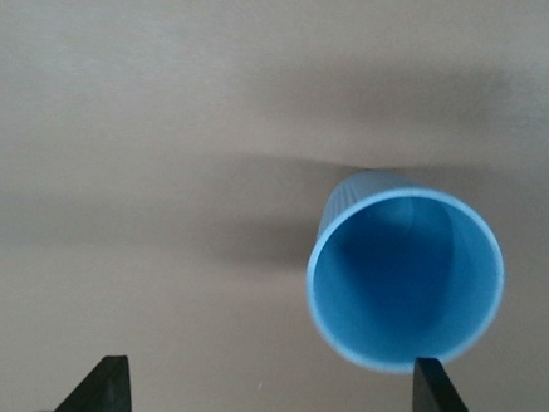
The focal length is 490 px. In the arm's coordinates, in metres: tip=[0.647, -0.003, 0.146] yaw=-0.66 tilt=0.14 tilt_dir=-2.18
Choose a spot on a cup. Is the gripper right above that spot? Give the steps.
Cup: at (405, 273)
Going straight down, the gripper lands at: (283, 249)
Gap right in the image ~ 0.071 m
Gap up in the image ~ -0.006 m
Image right, in the arm's axes = (cos(yaw), sin(yaw)) = (cos(-0.66), sin(-0.66)) = (0.790, -0.613)
Image up, in the arm's axes = (-sin(yaw), cos(yaw)) = (0.613, 0.790)
Move = gap right * image right + gap up * image up = 0.071 * (0.790, -0.613) + (-0.006) * (0.613, 0.790) = (0.052, -0.048) m
Goal = tip + move = (0.647, -0.003) + (0.052, -0.048) = (0.699, -0.051) m
Length of the move = sqrt(0.052**2 + (-0.048)**2) = 0.071 m
Lined up (within 0.02 m)? 0.071 >= 0.02, so no
